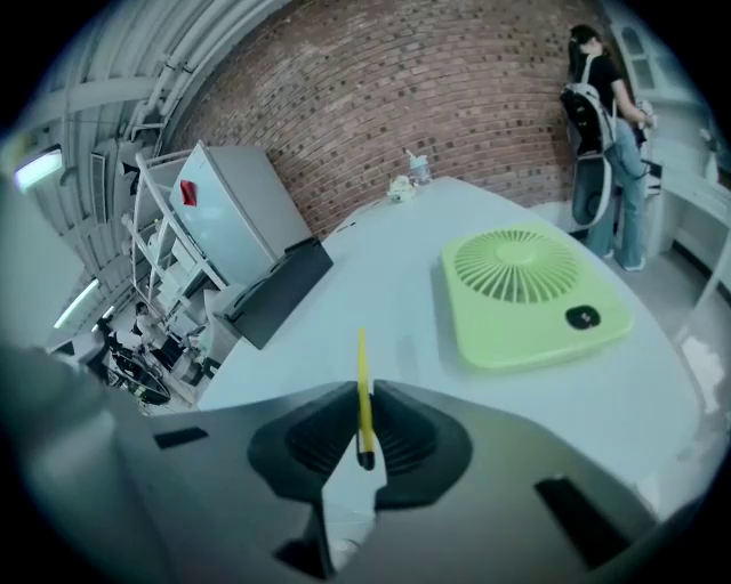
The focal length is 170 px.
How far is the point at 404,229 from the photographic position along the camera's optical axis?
0.39 metres

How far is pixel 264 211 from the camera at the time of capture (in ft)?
2.89

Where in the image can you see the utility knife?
(361, 363)

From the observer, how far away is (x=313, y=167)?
1.05m

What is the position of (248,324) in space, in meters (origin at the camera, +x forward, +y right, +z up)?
(0.239, -0.188, -0.047)

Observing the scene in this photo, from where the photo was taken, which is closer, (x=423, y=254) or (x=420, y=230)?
(x=423, y=254)

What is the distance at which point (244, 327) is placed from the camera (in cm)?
23.4

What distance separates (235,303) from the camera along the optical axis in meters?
0.28

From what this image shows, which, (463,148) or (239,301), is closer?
(239,301)

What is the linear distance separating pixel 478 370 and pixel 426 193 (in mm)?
712

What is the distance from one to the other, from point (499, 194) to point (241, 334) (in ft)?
5.11

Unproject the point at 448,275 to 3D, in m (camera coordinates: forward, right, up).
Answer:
(0.152, 0.075, 0.018)

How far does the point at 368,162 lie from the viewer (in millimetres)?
996

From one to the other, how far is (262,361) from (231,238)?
95.5cm

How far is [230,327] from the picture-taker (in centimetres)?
25.4

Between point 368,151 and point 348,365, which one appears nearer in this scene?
point 348,365

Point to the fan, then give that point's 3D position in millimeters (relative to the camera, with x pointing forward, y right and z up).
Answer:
[524, 292], at (101, 115, 2)

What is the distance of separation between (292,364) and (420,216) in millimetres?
440

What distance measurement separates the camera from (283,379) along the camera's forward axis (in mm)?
187

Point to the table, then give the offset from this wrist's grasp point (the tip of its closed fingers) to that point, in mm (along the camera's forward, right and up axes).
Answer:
(343, 285), offset (194, -36, 69)
